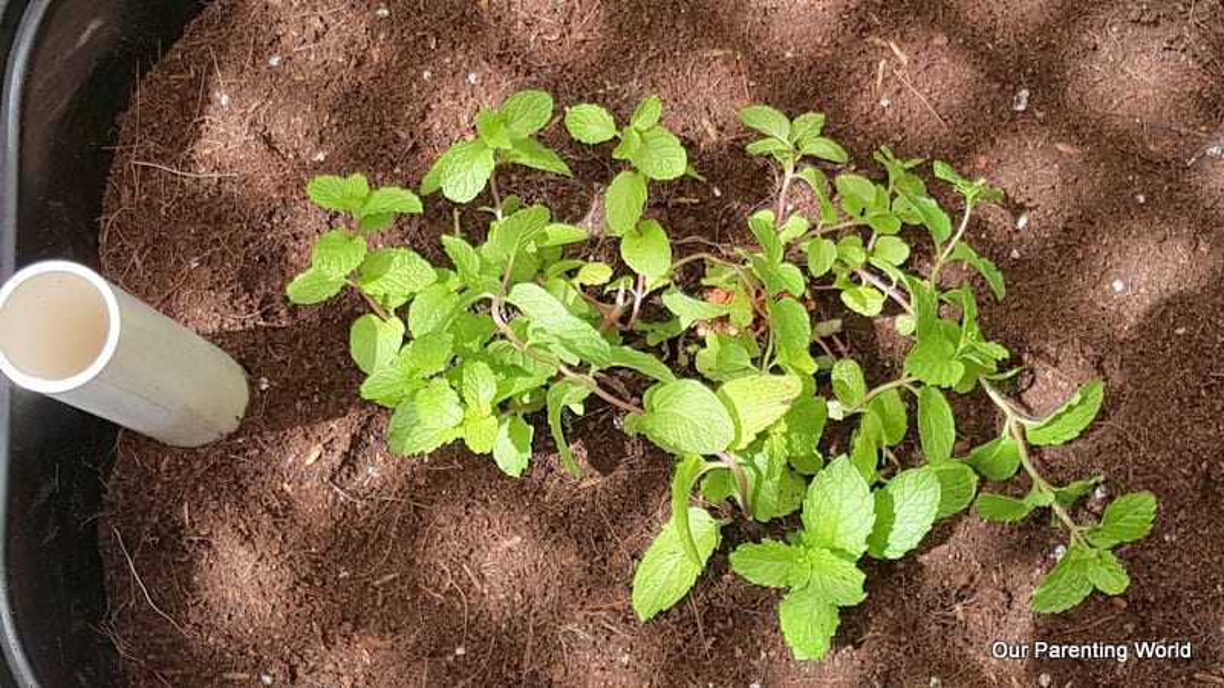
the green leaf at (672,564) breadth:
22 millimeters
the green leaf at (672,564) end-to-end length:
46 millimeters
the plant stem at (1028,460) camera distance:
683 millimeters
straight-line distance the plant stem at (1028,460) to the green leaf at (672,564):
151 millimeters
